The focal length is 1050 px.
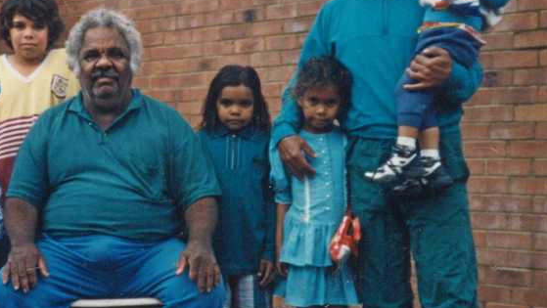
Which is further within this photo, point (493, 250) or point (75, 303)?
point (493, 250)

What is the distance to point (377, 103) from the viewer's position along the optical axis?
13.4ft

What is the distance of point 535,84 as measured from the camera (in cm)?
594

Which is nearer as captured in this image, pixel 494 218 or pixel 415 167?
pixel 415 167

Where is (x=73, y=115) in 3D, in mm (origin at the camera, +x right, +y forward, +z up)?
(-801, 4170, 153)

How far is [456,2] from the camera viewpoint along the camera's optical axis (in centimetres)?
383

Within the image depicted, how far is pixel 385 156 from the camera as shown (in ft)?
13.3

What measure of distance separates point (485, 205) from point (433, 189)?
2260 millimetres

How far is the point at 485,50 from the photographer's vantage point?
241 inches

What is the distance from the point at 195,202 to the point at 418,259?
2.86 ft

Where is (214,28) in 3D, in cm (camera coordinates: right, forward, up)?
(-41, 725, 87)

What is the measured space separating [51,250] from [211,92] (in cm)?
95

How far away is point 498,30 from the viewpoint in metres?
6.07

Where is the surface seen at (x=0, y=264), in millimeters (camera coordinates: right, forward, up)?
(-1142, 4326, -465)

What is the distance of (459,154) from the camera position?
159 inches

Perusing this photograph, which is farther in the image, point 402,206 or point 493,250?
point 493,250

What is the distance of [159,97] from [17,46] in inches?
118

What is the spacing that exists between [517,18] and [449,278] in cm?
245

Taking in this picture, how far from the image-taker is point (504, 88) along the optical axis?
6.05 m

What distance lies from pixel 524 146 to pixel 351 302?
222 cm

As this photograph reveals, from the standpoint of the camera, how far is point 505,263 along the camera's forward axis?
605 centimetres
